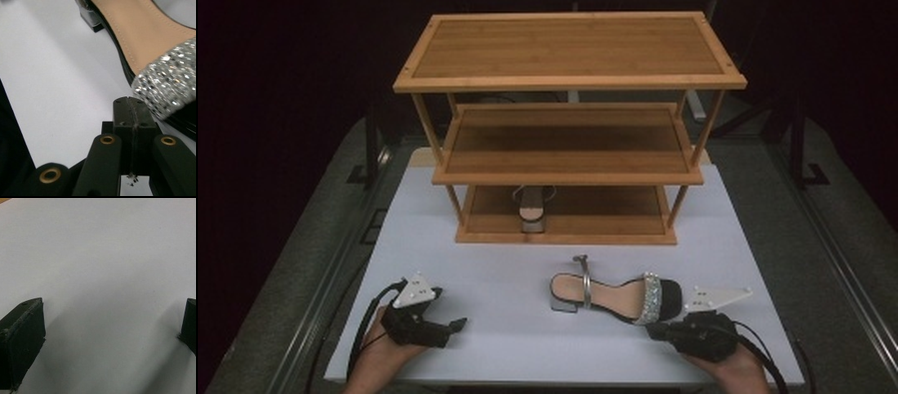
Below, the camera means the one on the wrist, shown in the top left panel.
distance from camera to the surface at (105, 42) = 18.8 centimeters
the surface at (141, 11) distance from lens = 16.4 centimeters
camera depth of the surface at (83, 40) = 20.0 centimeters
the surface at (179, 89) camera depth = 9.8 centimeters
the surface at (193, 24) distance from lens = 16.3 centimeters
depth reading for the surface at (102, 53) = 18.1 centimeters
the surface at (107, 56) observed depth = 17.6 centimeters
